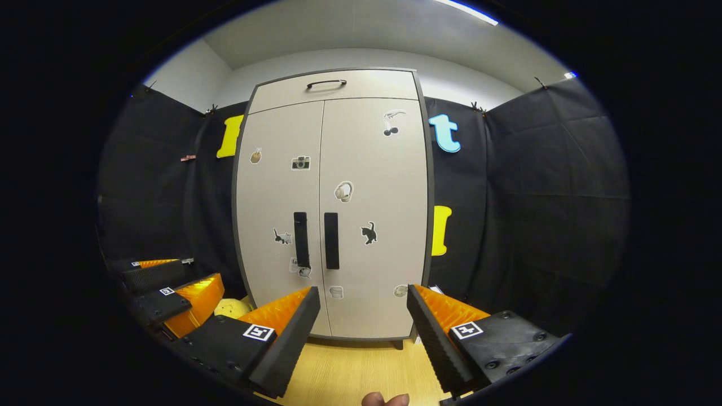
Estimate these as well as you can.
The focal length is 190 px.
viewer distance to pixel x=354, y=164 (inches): 15.7
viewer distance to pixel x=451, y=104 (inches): 34.0
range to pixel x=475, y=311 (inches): 3.1
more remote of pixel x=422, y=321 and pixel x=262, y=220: pixel x=262, y=220
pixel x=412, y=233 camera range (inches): 15.6
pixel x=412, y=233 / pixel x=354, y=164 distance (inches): 8.8
